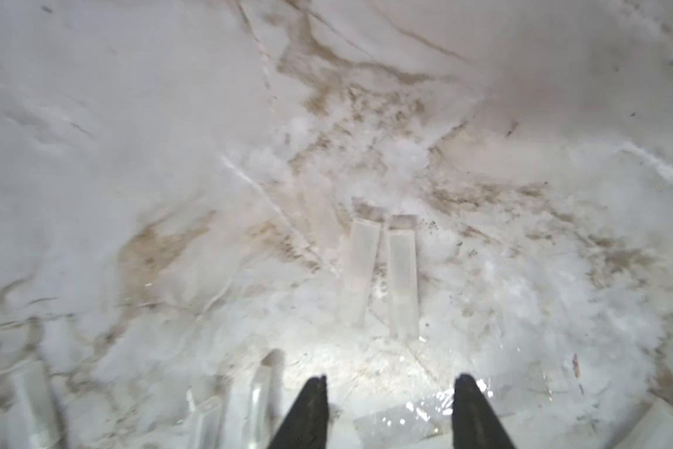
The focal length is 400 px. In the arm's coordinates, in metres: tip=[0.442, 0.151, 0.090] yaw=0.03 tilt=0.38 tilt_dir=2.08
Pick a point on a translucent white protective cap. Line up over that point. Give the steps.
Translucent white protective cap: pixel (29, 378)
Going straight down, the gripper lands at: (424, 282)
Gap right in the picture ≈ -0.204 m
Gap up in the picture ≈ -0.063 m
Picture right, in the arm's axes = (cos(yaw), sin(yaw)) = (cos(0.03), sin(0.03)) = (1.000, 0.030)
Picture up, in the arm's axes = (-sin(yaw), cos(yaw)) = (-0.030, 1.000)
Move = gap right * picture right + gap up * picture up = -0.204 * (1.000, 0.030) + (-0.063) * (-0.030, 1.000) = (-0.202, -0.069) m
Target = tip + move = (0.442, 0.151) + (-0.202, -0.069) = (0.240, 0.082) m
Distance to move = sqrt((-0.202)^2 + (-0.069)^2) = 0.213 m
Lined up to begin with (within 0.02 m)? 0.213 >= 0.02, so no
